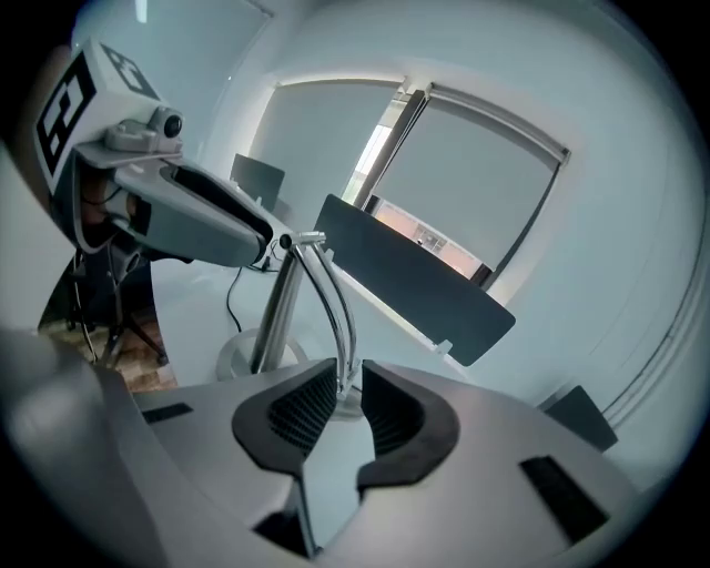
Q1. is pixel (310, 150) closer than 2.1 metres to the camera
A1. Yes

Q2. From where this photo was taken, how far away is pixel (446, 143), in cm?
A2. 57.8 centimetres

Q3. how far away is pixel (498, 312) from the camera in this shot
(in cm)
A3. 40.6 centimetres

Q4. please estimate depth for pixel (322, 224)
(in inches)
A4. 26.9 inches

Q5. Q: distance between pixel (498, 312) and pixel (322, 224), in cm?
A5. 71.3 centimetres

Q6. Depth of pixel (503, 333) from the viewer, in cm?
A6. 40.4 centimetres

